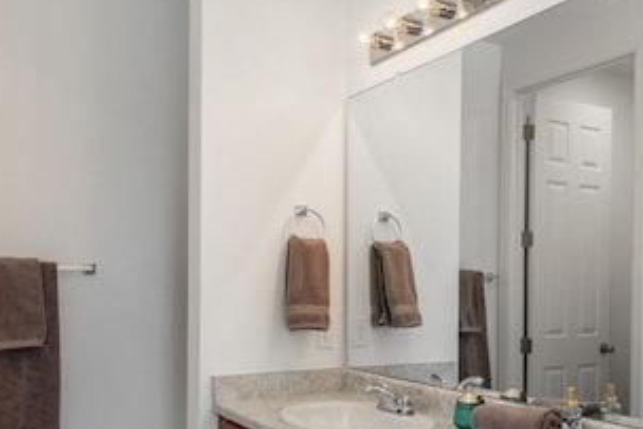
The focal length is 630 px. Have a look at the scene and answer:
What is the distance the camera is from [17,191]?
7.70 ft

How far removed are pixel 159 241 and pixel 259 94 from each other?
2.63ft

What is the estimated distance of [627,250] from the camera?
5.10ft

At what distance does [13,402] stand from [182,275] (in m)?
0.86

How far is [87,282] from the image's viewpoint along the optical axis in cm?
245

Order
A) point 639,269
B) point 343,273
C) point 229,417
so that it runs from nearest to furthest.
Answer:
point 639,269 → point 229,417 → point 343,273

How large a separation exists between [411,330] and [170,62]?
154 cm

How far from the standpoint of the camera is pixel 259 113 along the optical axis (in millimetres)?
2249

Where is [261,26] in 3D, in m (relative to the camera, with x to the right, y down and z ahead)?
(-0.22, -0.66, 2.30)

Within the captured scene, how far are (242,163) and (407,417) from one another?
1.00 m

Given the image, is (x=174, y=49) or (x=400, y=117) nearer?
(x=400, y=117)

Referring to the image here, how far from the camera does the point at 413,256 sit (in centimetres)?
221

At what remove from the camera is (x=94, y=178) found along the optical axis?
2.51 m

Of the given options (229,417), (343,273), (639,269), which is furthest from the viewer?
(343,273)

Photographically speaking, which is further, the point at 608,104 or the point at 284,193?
the point at 284,193

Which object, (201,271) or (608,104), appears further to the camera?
(201,271)

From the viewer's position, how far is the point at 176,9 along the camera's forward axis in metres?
2.78

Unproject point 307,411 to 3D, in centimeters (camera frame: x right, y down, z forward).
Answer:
(-5, 63, 196)

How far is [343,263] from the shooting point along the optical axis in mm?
2357

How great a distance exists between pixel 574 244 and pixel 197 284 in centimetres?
114

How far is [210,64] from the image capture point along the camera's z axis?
216cm

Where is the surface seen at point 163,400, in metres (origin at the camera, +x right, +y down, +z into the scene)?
(-0.68, 0.80, 2.56)

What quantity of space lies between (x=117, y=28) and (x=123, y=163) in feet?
1.85
